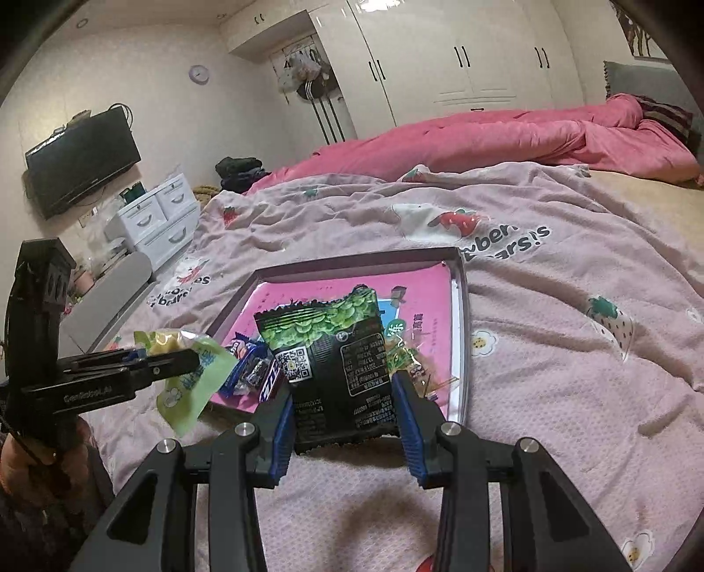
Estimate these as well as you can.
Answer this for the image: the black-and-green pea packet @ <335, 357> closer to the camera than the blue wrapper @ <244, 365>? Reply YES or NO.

YES

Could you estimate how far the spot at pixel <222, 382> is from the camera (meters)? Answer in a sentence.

The depth of the spot at pixel <222, 382> is 0.176 meters.

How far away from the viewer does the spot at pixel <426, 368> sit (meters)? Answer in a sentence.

The camera sees the spot at pixel <426, 368> at a depth of 0.189 meters.

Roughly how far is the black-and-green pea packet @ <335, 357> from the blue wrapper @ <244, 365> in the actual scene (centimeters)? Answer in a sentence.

The distance of the black-and-green pea packet @ <335, 357> from the blue wrapper @ <244, 365> is about 19.3 centimeters.

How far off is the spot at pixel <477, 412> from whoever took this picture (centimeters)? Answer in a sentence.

The spot at pixel <477, 412> appears at a camera distance of 17.3 centimeters.

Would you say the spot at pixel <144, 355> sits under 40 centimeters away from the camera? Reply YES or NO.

YES

